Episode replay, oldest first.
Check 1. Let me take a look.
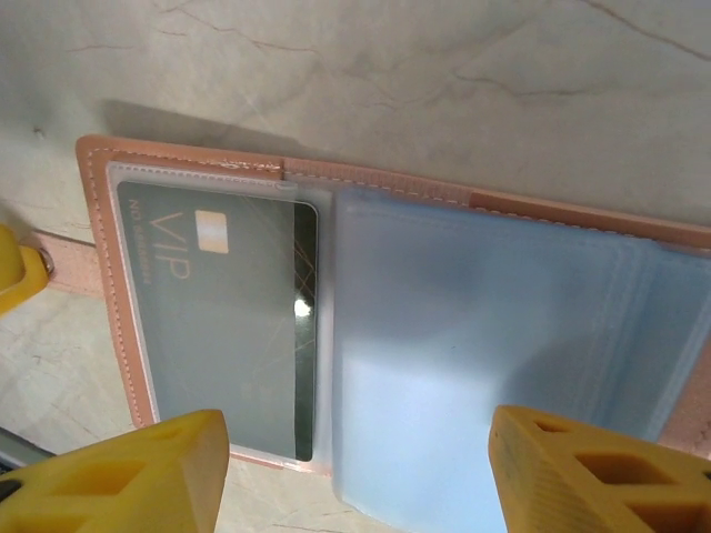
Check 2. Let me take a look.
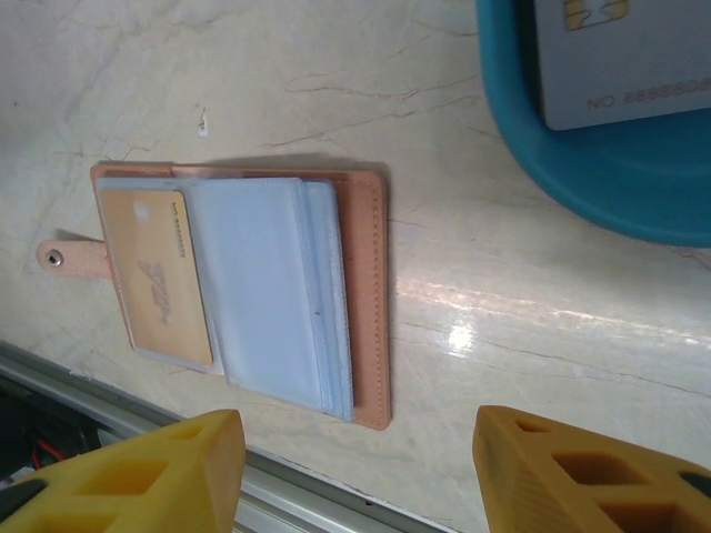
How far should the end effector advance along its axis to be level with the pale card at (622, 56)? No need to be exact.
Roughly 4 centimeters ahead of the tips.

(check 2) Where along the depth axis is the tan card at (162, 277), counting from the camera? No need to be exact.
21 centimeters.

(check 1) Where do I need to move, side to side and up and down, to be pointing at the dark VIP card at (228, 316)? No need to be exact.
3 centimeters left and 1 centimeter up to line up with the dark VIP card at (228, 316).

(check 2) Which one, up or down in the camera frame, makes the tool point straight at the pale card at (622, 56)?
Move the hand up.

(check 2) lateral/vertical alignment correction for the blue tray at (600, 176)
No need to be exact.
Shift it 6 centimeters right and 5 centimeters up.

